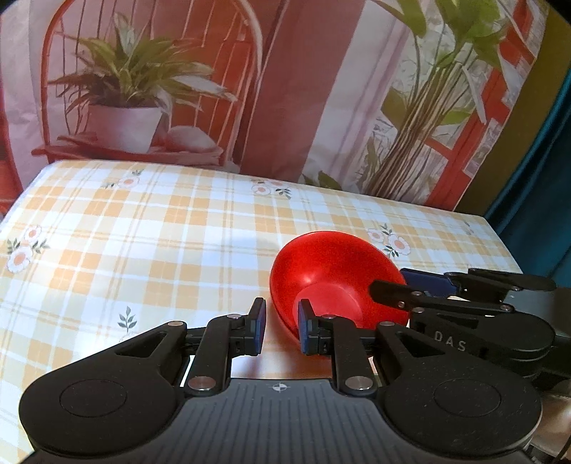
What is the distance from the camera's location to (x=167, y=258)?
24.9 cm

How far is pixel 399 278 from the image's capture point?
0.684 feet

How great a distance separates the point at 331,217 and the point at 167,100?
316mm

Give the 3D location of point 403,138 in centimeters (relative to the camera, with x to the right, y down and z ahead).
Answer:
(22.8, -19.0, 43.0)

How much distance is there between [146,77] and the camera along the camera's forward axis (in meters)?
0.32

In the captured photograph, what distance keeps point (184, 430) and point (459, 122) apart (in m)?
0.58

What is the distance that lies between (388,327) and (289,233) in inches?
9.22

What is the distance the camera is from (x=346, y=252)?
23.0cm

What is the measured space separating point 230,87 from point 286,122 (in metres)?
0.11

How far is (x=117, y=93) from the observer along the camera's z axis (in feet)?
1.07

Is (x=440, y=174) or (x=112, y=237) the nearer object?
(x=112, y=237)

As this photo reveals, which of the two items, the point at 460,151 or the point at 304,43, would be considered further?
the point at 460,151

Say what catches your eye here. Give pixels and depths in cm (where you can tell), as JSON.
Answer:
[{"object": "checked tablecloth", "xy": [143, 228], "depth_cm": 26.6}, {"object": "dark teal curtain", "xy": [542, 178]}, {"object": "red bowl", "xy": [332, 271], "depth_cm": 23.7}]

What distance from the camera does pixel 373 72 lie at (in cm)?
34.4

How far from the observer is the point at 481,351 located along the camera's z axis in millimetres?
94

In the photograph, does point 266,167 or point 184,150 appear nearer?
point 184,150

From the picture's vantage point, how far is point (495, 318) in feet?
0.34

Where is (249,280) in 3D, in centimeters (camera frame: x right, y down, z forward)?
(-3.0, 3.8, 25.8)
